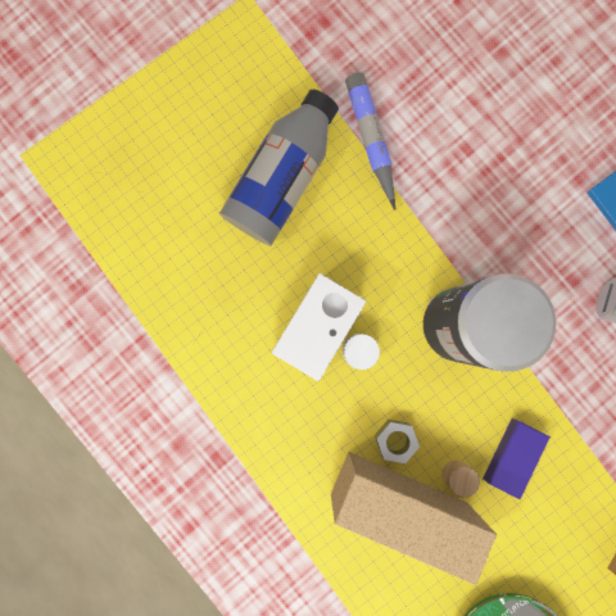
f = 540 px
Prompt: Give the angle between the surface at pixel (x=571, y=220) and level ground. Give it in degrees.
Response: 0

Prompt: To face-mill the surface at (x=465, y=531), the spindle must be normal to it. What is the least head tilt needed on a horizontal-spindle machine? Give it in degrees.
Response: 90

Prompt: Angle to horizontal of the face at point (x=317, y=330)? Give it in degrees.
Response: 0

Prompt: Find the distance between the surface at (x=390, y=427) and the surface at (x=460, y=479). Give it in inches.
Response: 2.8

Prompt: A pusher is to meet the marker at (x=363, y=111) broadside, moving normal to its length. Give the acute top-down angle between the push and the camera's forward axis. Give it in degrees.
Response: 73

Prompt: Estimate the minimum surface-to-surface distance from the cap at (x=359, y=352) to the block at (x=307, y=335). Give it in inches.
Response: 0.2

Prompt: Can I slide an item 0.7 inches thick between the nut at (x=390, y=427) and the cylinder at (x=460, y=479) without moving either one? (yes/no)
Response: Yes

